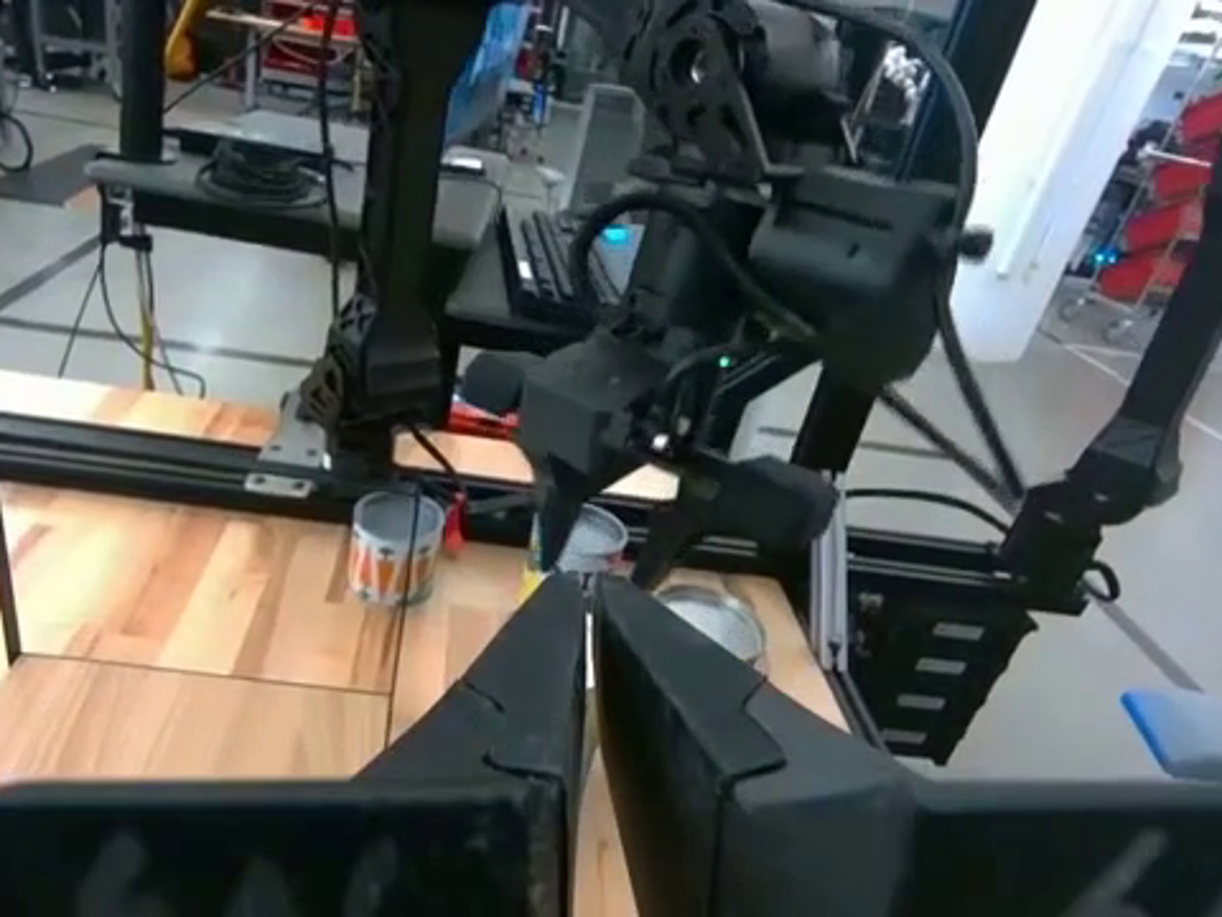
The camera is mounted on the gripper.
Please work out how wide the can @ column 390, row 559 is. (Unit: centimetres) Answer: That'd be about 5.8 centimetres.
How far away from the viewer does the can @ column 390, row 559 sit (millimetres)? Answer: Close to 565 millimetres.
